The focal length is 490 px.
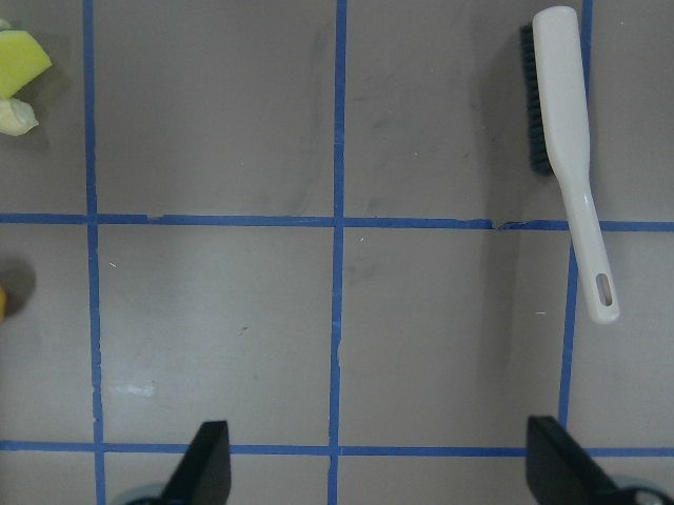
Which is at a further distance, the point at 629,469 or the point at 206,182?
the point at 629,469

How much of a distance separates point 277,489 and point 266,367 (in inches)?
5.22

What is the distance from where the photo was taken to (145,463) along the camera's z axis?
1.664 ft

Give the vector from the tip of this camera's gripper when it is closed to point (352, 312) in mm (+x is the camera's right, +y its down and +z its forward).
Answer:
(-2, 5, 334)

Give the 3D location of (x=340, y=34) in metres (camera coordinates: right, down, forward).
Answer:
(-0.003, -0.207, 0.467)

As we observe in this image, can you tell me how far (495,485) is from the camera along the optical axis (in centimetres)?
51.2

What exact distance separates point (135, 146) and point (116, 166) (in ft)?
0.09

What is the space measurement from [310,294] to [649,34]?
0.42m

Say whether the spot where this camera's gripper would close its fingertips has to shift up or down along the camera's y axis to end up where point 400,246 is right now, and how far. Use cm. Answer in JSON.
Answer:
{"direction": "up", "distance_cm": 6.3}

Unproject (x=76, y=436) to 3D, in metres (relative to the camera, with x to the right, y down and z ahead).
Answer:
(-0.278, 0.195, 0.504)

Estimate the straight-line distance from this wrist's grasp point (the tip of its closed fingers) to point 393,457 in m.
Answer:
0.39

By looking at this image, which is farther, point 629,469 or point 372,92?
point 629,469

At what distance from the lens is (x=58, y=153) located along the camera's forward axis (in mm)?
476

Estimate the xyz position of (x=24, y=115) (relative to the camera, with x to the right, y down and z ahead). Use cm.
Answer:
(-29.9, -12.6, 45.4)

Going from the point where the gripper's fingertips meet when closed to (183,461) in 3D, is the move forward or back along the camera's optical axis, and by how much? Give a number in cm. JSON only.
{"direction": "back", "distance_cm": 3.9}

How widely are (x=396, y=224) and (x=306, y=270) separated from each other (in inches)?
3.97

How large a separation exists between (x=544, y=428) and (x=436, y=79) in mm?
400

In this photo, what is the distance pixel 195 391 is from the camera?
50.0 centimetres

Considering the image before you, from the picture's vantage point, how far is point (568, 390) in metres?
0.50

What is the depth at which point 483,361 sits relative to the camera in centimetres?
49.9

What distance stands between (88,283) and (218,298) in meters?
0.13

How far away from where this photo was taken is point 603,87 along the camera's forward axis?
47.3 centimetres

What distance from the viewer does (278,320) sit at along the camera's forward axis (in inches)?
19.43

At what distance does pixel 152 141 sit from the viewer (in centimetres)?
47.5
